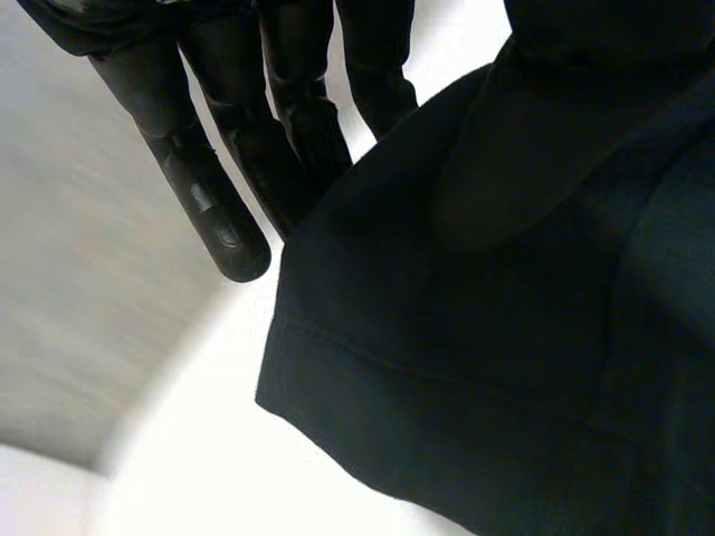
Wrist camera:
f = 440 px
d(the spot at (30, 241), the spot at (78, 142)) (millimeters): 129
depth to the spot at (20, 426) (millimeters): 560
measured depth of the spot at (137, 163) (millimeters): 538
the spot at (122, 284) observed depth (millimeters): 567
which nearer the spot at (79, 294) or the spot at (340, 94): spot at (79, 294)
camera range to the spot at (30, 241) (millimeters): 506
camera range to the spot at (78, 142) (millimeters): 502
